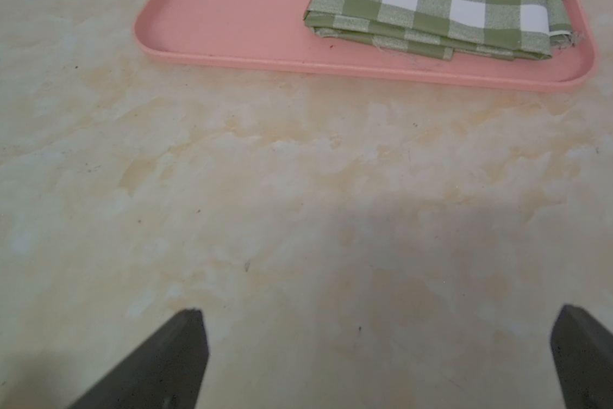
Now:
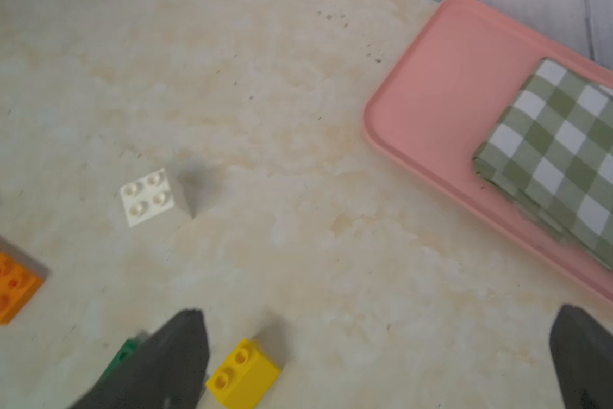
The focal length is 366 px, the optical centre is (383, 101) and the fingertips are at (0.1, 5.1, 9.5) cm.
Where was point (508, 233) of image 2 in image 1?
[377, 74]
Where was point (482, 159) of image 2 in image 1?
[314, 11]
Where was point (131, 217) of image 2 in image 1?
out of view
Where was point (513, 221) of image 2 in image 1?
[381, 61]
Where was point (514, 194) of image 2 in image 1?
[368, 28]
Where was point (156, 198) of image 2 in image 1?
out of view
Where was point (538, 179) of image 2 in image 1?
[390, 3]
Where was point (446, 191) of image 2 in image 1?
[285, 68]
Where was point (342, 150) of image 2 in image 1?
[121, 88]
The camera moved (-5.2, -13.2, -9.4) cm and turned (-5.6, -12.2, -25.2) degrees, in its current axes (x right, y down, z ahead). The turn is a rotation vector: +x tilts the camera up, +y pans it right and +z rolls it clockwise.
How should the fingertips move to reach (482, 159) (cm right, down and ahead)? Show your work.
In image 1: (314, 11)
Lens distortion: small
Without the rotation = (314, 11) rotated by (5.6, 12.2, 25.2) degrees = (443, -31)
Shift in y = -31 - 159 = -190 px
Pixels from centre = -31 - 101 = -132 px
Depth = (focal length * move down - pixels from centre * move ahead) / shift = (366 * (-13.2) - (-132) * (-9.4)) / (-190) = (-4831.2 - 1240.8) / (-190) = -6072 / (-190) = 32.0 cm
Right of the camera ≈ 8.7 cm
Down from the camera ≈ 4.7 cm
From the fingertips = (right, down, depth) - fingertips = (8.7, 4.7, 32.0) - (0.1, 5.1, 9.5) = (8.6, -0.4, 22.5) cm
Between the fingers? no
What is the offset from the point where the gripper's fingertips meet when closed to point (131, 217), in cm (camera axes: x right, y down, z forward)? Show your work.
In image 1: out of view, so can't triangulate
Depth ≈ 26.3 cm
Right of the camera ≈ -18.1 cm
Down from the camera ≈ 7.7 cm
From the fingertips = (right, down, depth) - fingertips = (-18.1, 7.7, 26.3) - (0.1, 5.1, 9.5) = (-18.2, 2.6, 16.8) cm
Between the fingers? no
